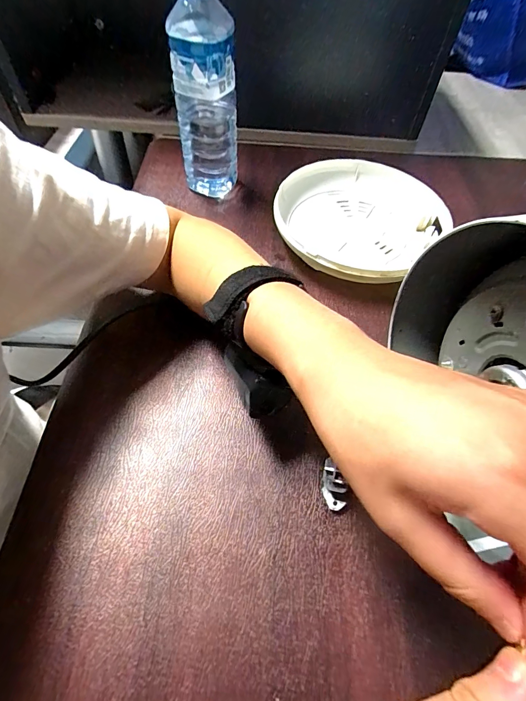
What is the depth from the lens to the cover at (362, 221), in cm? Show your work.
Edges: (274, 221), (453, 221)
Physical span parallel to the image plane ≈ 21.1 cm
Span in pixels = 453 − 274 = 179 px
Focal length ≈ 360 px
Distance = focal length × physical span ÷ span in pixels = 360 × 21.1 ÷ 179 = 42.4 cm
